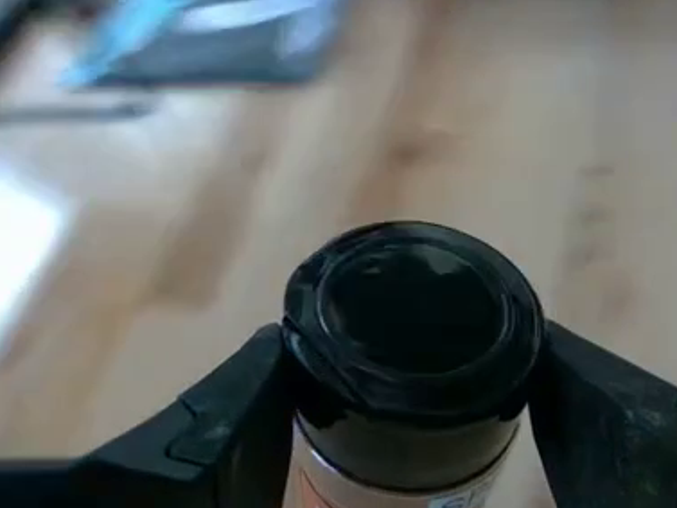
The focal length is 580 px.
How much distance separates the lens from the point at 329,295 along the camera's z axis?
9.6cm

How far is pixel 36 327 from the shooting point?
344 millimetres

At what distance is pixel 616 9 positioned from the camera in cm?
32.7

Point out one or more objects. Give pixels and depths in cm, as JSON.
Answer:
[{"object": "black lid", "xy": [408, 320], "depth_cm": 9.3}]

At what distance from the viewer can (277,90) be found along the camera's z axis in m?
0.39

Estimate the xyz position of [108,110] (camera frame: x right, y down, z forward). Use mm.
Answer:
(-174, -109, 445)

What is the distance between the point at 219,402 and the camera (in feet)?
0.25

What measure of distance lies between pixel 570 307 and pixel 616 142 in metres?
0.09

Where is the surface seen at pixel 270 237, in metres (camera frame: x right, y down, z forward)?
(-0.037, -0.009, 0.320)

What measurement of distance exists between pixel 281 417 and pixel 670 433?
0.05m

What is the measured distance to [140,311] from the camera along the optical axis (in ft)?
1.06

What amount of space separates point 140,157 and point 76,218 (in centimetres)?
5.8

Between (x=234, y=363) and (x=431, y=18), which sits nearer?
(x=234, y=363)

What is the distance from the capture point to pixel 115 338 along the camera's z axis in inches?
12.56

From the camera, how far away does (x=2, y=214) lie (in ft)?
1.37

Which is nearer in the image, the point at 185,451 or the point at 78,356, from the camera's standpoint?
the point at 185,451

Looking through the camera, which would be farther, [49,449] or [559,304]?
[49,449]

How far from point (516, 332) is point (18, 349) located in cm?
32.9
